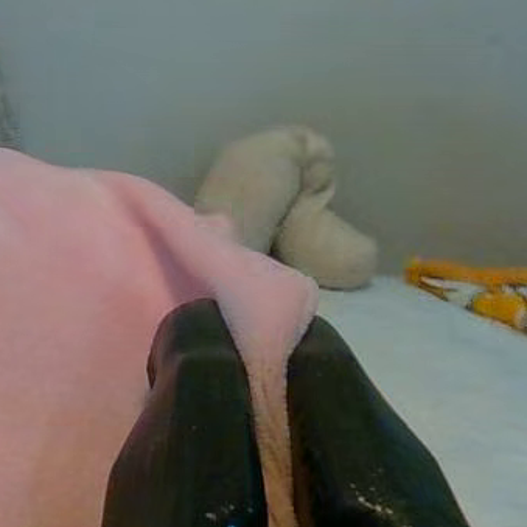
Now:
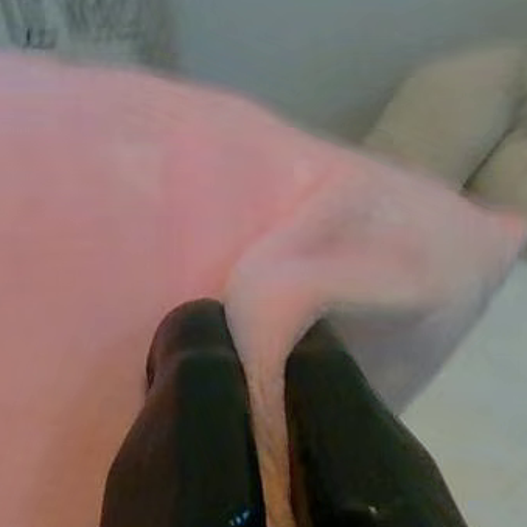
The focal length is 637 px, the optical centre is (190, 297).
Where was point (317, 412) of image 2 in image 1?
on the gripper
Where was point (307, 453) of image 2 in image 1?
on the gripper
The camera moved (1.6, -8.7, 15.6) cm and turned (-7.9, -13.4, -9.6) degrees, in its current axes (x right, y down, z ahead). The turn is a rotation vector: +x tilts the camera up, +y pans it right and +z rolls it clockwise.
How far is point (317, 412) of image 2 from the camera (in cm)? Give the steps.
Match in image 1: it moves with the camera, so can't triangulate
Estimated depth ≈ 6.5 cm
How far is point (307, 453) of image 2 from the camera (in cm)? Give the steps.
Match in image 1: it moves with the camera, so can't triangulate
Estimated depth ≈ 6.2 cm
